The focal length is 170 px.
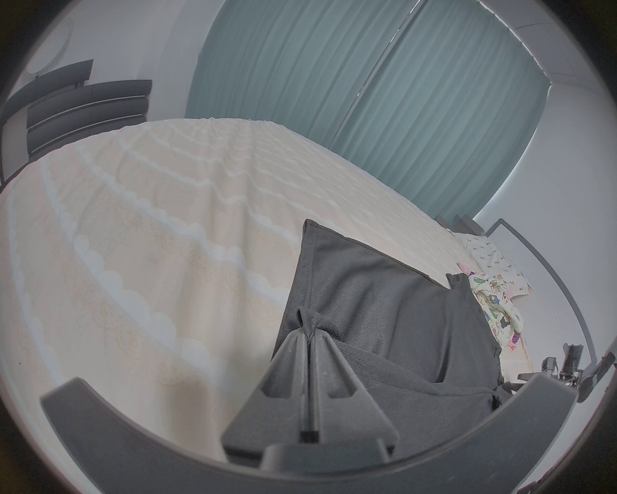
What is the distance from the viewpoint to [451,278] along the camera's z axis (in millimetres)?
364

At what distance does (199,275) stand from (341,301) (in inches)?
4.96

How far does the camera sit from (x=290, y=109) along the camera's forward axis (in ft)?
3.977

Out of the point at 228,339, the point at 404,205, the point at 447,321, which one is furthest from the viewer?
the point at 404,205

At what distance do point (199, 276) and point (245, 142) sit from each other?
426 millimetres

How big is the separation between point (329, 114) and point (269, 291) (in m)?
1.564

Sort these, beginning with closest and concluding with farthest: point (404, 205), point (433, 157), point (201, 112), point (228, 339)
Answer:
1. point (228, 339)
2. point (404, 205)
3. point (433, 157)
4. point (201, 112)

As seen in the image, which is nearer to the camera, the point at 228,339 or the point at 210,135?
the point at 228,339

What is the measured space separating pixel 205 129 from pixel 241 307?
50.0 centimetres

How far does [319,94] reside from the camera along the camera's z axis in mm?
1081

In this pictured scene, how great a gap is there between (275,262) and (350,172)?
0.686 metres

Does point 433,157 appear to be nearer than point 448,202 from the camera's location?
Yes

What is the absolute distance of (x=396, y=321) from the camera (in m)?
0.170

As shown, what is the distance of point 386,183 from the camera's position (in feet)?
4.609

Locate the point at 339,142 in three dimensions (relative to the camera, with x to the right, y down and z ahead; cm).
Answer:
(28.0, -89.8, 128.1)

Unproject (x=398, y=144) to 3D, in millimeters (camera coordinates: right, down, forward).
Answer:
(778, -870, 1176)

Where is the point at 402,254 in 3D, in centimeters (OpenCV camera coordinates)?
(19.9, 1.5, 32.2)

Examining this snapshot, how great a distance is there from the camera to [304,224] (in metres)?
0.221

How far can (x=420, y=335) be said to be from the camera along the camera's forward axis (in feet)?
0.553

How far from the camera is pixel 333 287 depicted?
162mm

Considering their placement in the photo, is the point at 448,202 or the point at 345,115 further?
the point at 448,202

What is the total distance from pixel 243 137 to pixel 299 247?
44.1 cm

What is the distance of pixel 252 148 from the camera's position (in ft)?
1.224
